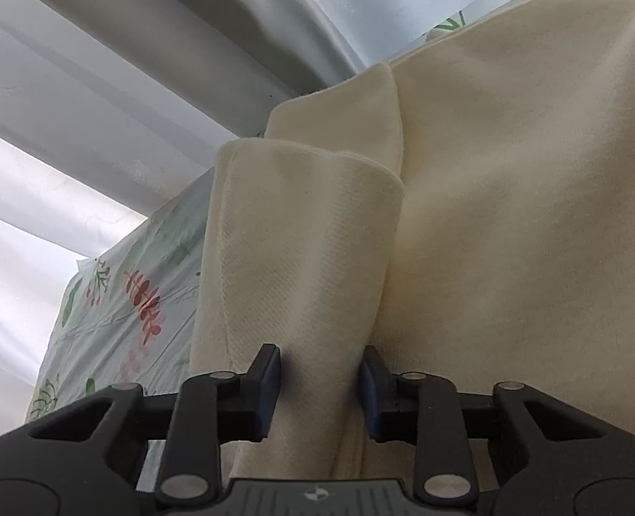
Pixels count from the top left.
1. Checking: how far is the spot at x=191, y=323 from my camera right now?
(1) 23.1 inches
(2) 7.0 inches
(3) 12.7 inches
3
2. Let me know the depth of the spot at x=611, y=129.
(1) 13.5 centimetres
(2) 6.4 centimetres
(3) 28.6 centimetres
1
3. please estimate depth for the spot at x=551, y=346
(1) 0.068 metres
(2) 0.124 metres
2
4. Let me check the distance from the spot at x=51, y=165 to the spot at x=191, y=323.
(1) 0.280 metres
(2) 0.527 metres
1
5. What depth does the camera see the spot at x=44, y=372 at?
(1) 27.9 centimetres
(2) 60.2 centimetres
2
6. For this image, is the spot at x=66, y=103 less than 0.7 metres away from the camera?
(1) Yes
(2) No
1
